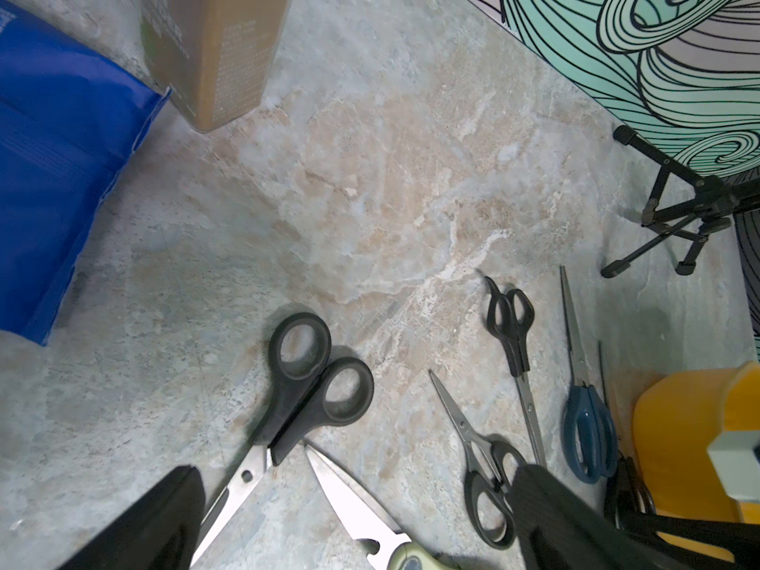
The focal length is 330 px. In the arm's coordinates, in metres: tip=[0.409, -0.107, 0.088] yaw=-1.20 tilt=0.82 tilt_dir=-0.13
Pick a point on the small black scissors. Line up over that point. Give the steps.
Small black scissors: at (510, 330)
Where the gripper would land: (289, 440)
Gap right in the picture ~ 0.166 m
Gap up in the picture ~ 0.059 m
Picture right, in the arm's axes = (cos(yaw), sin(yaw)) = (cos(-1.20), sin(-1.20)) = (0.362, -0.932)
Picture up, in the arm's axes = (-sin(yaw), cos(yaw)) = (0.932, 0.362)
Move = gap right * picture right + gap up * picture up = 0.166 * (0.362, -0.932) + 0.059 * (0.932, 0.362) = (0.115, -0.133) m
New position = tip + move = (0.409, -0.107) + (0.115, -0.133) = (0.524, -0.240) m
Distance to move = sqrt(0.115**2 + (-0.133)**2) = 0.176 m
Lined up already (within 0.02 m)? 0.176 >= 0.02, so no
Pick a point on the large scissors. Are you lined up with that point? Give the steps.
Large scissors: at (300, 411)
Where the gripper would land: (289, 440)
Gap right in the picture ~ 0.005 m
Gap up in the picture ~ 0.013 m
Picture right, in the arm's axes = (cos(yaw), sin(yaw)) = (cos(-1.20), sin(-1.20)) = (0.362, -0.932)
Picture up, in the arm's axes = (-sin(yaw), cos(yaw)) = (0.932, 0.362)
Move = gap right * picture right + gap up * picture up = 0.005 * (0.362, -0.932) + 0.013 * (0.932, 0.362) = (0.014, 0.000) m
New position = tip + move = (0.409, -0.107) + (0.014, 0.000) = (0.423, -0.107) m
Distance to move = sqrt(0.014**2 + 0.000**2) = 0.014 m
Lined up (within 0.02 m)? 0.014 < 0.02, so yes
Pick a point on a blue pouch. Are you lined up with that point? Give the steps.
Blue pouch: at (25, 118)
Where the gripper would land: (289, 440)
Gap right in the picture ~ -0.108 m
Gap up in the picture ~ 0.115 m
Picture right, in the arm's axes = (cos(yaw), sin(yaw)) = (cos(-1.20), sin(-1.20)) = (0.362, -0.932)
Picture up, in the arm's axes = (-sin(yaw), cos(yaw)) = (0.932, 0.362)
Move = gap right * picture right + gap up * picture up = -0.108 * (0.362, -0.932) + 0.115 * (0.932, 0.362) = (0.068, 0.142) m
New position = tip + move = (0.409, -0.107) + (0.068, 0.142) = (0.477, 0.035) m
Distance to move = sqrt(0.068**2 + 0.142**2) = 0.157 m
Lined up (within 0.02 m)? 0.157 >= 0.02, so no
